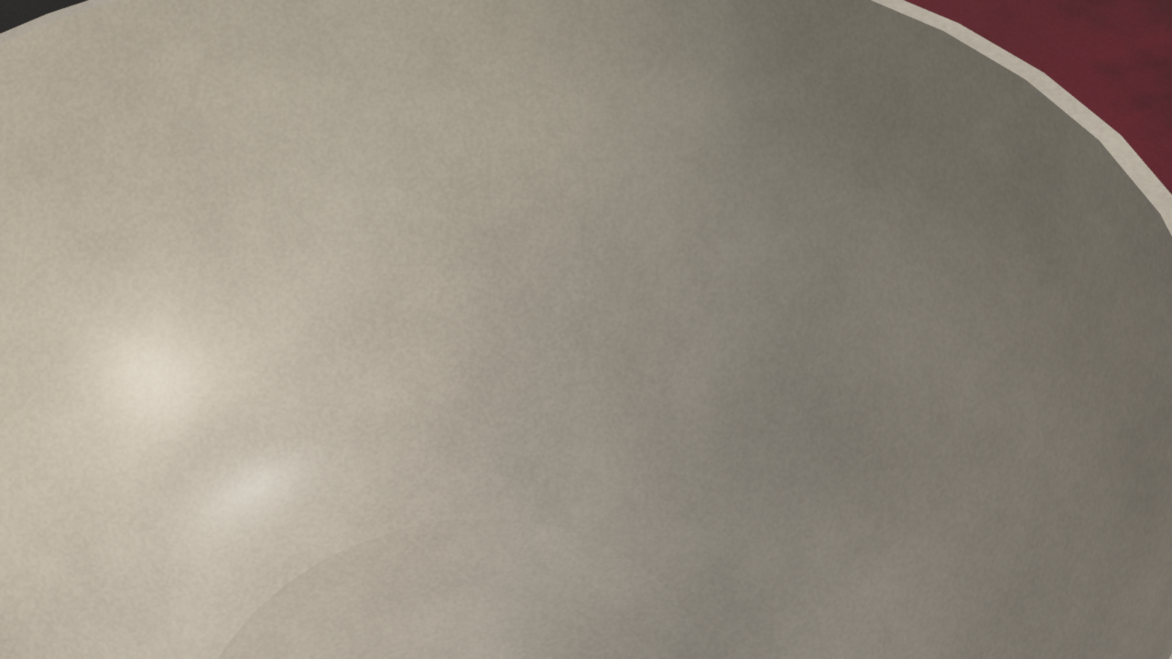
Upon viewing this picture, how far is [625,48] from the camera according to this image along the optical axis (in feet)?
0.854

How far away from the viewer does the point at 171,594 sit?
0.251m

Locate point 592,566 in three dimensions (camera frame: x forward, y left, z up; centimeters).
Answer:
(25.5, -0.1, -3.7)

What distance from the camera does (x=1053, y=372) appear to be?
21.4 centimetres

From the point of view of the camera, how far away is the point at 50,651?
237mm

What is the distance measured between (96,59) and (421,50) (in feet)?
0.167

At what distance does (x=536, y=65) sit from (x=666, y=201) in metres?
0.031

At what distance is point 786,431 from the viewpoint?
9.99 inches

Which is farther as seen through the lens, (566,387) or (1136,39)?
(1136,39)

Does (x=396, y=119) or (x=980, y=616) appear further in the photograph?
(x=396, y=119)

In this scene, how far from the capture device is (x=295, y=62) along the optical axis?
0.264 metres

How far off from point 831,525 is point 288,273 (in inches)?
3.88

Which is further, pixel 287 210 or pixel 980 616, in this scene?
pixel 287 210

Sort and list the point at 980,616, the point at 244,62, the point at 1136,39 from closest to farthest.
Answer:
the point at 980,616 < the point at 244,62 < the point at 1136,39

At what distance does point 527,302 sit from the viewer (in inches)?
10.78

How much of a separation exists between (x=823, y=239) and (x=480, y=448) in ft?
0.218

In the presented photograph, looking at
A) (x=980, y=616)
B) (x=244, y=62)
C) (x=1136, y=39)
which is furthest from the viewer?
(x=1136, y=39)

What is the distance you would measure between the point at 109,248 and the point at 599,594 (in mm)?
95

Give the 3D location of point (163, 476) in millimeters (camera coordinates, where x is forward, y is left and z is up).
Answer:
(259, 67, -23)

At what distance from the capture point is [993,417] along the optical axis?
224 millimetres

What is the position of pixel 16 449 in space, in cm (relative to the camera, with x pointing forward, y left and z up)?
(24.7, 8.6, -1.8)

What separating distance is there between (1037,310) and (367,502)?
0.365ft

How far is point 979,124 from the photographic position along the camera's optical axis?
22.5cm
